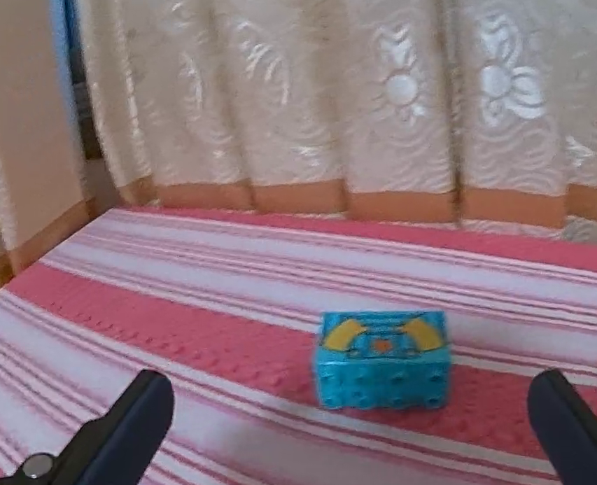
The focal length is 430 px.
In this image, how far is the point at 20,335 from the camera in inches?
11.07

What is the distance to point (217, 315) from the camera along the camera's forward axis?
28.1cm

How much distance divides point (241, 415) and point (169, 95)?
305 mm

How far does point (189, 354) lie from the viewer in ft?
0.818

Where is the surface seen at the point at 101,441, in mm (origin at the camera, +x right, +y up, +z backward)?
(-42, -41, -76)

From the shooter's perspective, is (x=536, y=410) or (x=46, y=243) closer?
(x=536, y=410)

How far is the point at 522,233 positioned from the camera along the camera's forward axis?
32.0cm

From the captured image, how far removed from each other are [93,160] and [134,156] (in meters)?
0.073

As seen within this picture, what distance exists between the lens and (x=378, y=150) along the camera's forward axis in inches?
13.23

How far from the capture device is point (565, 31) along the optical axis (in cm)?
25.6

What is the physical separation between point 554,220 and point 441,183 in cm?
10.0

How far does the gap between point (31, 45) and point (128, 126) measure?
0.148m

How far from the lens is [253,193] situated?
41.4 cm

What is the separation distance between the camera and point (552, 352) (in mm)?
206

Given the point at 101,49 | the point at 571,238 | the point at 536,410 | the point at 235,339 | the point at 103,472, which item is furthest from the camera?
the point at 101,49

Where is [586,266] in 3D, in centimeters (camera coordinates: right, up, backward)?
(21.6, -1.8, -27.0)

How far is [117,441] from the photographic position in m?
0.078

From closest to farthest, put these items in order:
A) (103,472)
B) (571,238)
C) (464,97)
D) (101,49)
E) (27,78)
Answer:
(103,472)
(464,97)
(571,238)
(27,78)
(101,49)

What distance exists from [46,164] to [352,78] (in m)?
0.332

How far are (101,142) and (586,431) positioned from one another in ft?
1.667

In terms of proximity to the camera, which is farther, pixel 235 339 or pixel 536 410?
pixel 235 339

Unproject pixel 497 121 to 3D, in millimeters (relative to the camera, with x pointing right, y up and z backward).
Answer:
(143, 90, -279)

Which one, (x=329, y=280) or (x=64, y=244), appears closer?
(x=329, y=280)
